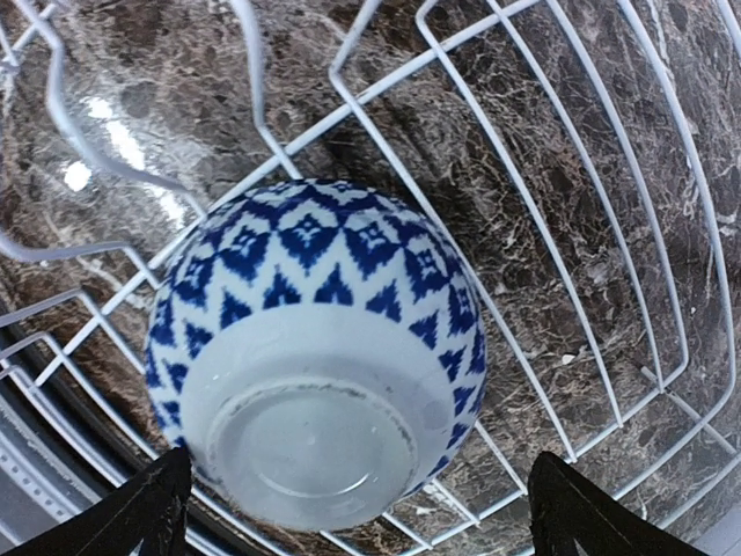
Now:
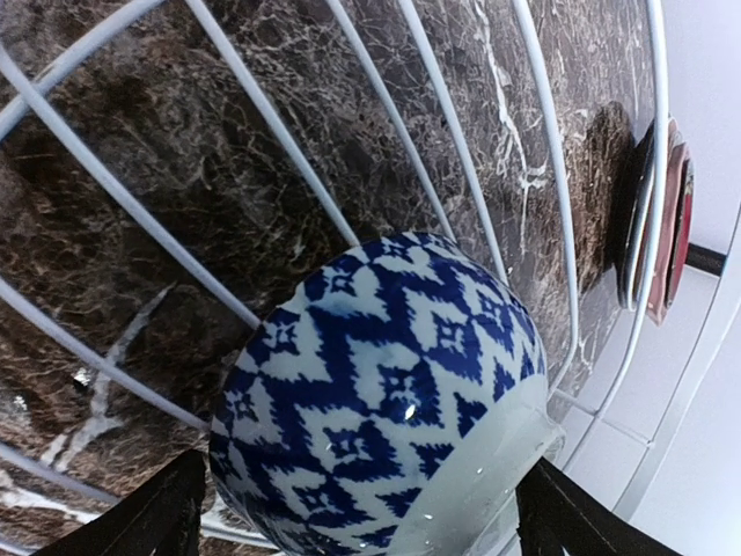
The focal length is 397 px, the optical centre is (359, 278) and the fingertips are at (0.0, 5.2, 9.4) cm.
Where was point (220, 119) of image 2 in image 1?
[464, 140]
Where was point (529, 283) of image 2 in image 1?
[713, 330]
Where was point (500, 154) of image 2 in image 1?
[688, 197]
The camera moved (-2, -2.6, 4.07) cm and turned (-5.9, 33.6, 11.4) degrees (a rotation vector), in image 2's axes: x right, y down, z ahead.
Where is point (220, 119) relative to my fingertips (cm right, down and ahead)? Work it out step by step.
Match in image 1: (464, 140)
Lens distortion: too large to triangulate
Depth ≈ 9.0 cm
Right of the camera ≈ -3.5 cm
Down from the camera ≈ -4.0 cm
Offset = (right, down, depth) - fingertips = (-3.5, -4.0, 9.0) - (0.0, 5.2, 9.4) = (-3.5, -9.2, -0.4) cm
Is that point where the fingertips would close? no
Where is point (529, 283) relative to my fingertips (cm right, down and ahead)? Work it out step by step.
Match in image 1: (713, 330)
Lens distortion: too large to triangulate
Depth ≈ 23.2 cm
Right of the camera ≈ 10.6 cm
Down from the camera ≈ 0.3 cm
Offset = (right, down, depth) - fingertips = (10.6, 0.3, 23.2) - (0.0, 5.2, 9.4) = (10.6, -4.9, 13.8) cm
Is that point where the fingertips would close? no
